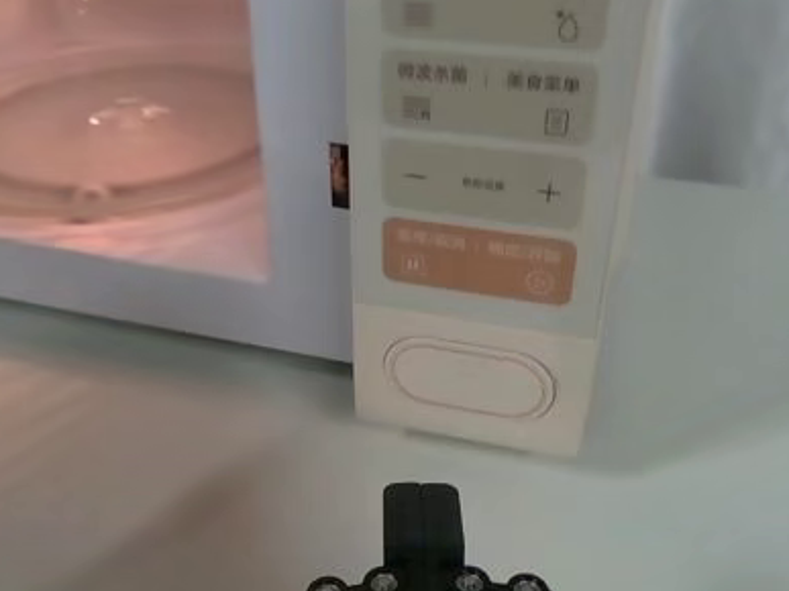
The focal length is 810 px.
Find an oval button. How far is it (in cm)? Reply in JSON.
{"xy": [459, 375], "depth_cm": 27.1}
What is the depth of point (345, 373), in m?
0.33
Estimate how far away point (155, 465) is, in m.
0.29
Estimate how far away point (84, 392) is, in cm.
32.4
